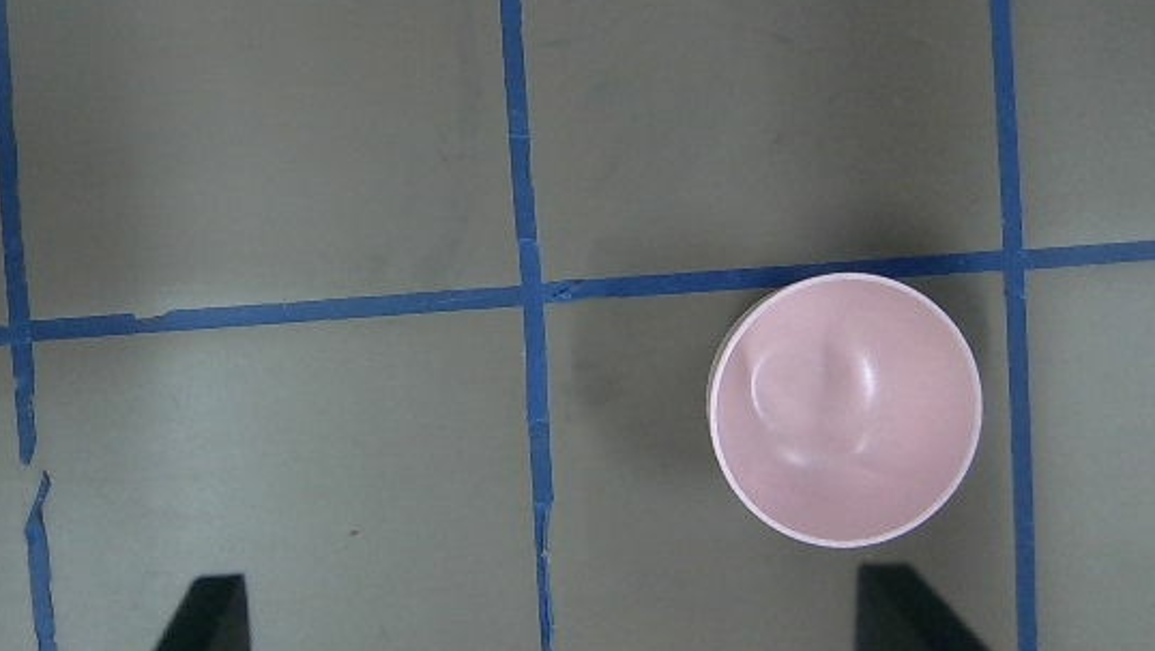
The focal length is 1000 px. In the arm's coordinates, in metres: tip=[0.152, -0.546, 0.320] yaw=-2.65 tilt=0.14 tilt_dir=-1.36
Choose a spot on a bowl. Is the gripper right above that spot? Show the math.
Bowl: at (842, 407)
Spot straight below the gripper: (480, 372)
Error right in the image ≈ 0.172 m
Error up in the image ≈ -0.022 m
Image right, in the arm's axes = (cos(yaw), sin(yaw)) = (cos(-2.65), sin(-2.65)) = (-0.882, -0.472)
Image up, in the arm's axes = (-sin(yaw), cos(yaw)) = (0.472, -0.882)
Move = error right × image right + error up × image up = 0.172 × (-0.882, -0.472) + (-0.022) × (0.472, -0.882) = (-0.162, -0.062) m
New position = tip + move = (0.152, -0.546) + (-0.162, -0.062) = (-0.010, -0.608) m
Length of the move = √((-0.162)² + (-0.062)²) = 0.173 m
Lined up (within 0.02 m)? 0.173 ≥ 0.02, so no
